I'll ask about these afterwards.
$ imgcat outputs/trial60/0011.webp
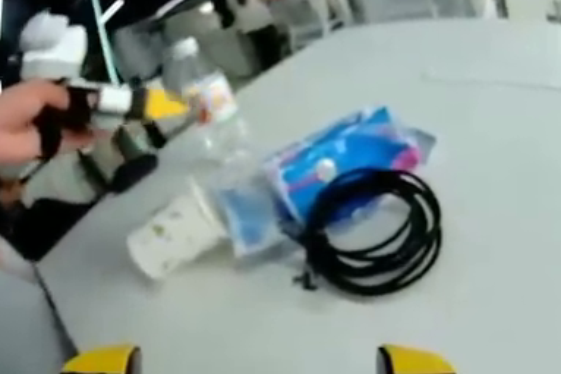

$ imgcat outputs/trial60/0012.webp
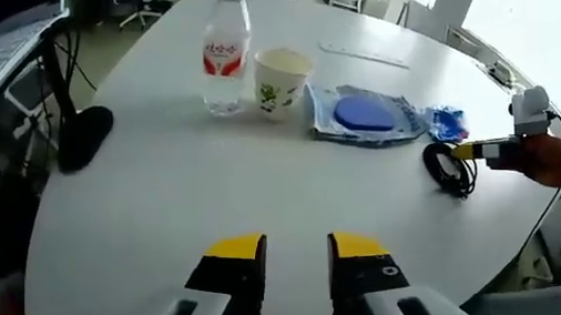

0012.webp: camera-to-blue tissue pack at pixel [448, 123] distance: 40.5 centimeters
